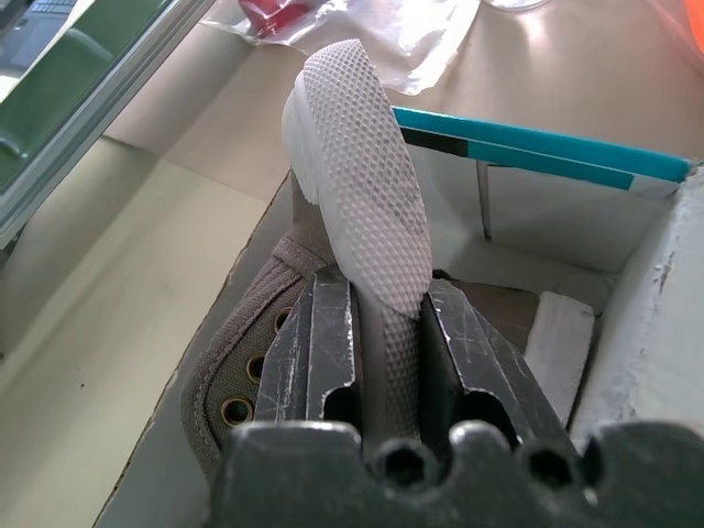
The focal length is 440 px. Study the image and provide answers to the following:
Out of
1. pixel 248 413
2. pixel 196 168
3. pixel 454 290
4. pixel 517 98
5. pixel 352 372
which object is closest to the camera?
pixel 352 372

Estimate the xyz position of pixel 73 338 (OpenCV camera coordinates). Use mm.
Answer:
(-183, 51, 289)

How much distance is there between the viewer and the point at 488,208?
0.570ft

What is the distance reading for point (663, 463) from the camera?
0.052 metres

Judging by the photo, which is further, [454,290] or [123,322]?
[123,322]

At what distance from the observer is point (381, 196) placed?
85 millimetres

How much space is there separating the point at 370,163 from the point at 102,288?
0.901 ft

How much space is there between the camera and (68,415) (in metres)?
0.264

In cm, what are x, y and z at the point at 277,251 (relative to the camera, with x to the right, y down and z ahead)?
(-2.0, -0.3, 12.7)

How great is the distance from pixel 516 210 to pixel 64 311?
11.81 inches

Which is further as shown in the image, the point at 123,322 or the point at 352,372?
the point at 123,322

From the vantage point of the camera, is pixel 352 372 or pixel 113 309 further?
pixel 113 309

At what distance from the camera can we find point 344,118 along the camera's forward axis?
9.1 centimetres

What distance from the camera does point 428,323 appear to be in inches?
3.01

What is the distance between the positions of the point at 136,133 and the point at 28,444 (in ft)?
0.777

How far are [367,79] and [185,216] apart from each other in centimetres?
23.7

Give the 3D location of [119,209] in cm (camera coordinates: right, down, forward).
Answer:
(-17.1, -4.0, 32.5)

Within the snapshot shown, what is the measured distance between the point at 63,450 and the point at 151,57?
260 mm

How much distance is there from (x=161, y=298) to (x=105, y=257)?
6.8 centimetres

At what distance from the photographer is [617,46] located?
0.789 feet

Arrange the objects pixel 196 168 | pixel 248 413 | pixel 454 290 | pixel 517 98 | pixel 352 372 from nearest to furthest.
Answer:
pixel 352 372
pixel 454 290
pixel 248 413
pixel 517 98
pixel 196 168

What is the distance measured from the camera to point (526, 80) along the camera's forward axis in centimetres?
25.4

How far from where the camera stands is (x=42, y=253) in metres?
0.331
